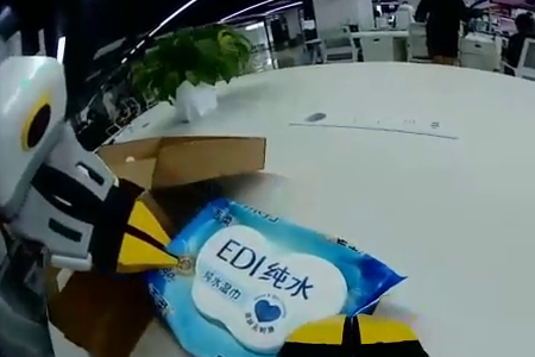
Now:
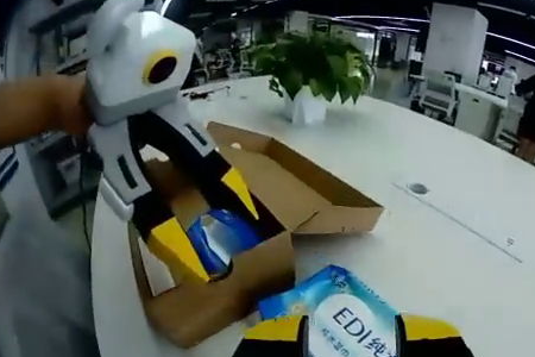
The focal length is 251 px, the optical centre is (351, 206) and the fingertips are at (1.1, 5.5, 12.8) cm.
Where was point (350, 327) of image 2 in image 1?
[237, 261]
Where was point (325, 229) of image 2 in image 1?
[194, 176]
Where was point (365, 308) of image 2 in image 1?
[255, 234]
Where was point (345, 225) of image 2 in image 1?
[223, 168]
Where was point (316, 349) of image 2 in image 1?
[202, 300]
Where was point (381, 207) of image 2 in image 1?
[260, 139]
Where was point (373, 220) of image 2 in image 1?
[262, 157]
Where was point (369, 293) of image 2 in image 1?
[256, 216]
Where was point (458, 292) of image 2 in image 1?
[384, 188]
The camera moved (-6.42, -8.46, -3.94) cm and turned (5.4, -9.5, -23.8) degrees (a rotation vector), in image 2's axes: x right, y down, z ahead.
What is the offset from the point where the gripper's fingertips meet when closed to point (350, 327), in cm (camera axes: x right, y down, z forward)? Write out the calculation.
Match in image 1: (237, 261)
Lens distortion: too large to triangulate
Estimated depth ≈ 20.7 cm
Right of the camera ≈ -0.1 cm
Down from the camera ≈ 10.9 cm
From the fingertips = (right, down, depth) - fingertips = (-0.1, 10.9, 20.7) - (1.1, 5.5, 12.8) = (-1.2, 5.4, 7.9) cm
Between the fingers? no
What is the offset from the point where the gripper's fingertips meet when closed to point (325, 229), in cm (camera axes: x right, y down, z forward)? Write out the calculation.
Match in image 1: (194, 176)
Lens distortion: too large to triangulate
Estimated depth ≈ 26.3 cm
Right of the camera = (x - centre x) * depth / focal length = (325 - 351) * 26.3 / 251 = -2.7 cm
Down from the camera = (y - centre y) * depth / focal length = (229 - 206) * 26.3 / 251 = 2.4 cm
From the fingertips = (right, down, depth) - fingertips = (-2.7, 2.4, 26.3) - (1.1, 5.5, 12.8) = (-3.8, -3.1, 13.5) cm
Between the fingers? no
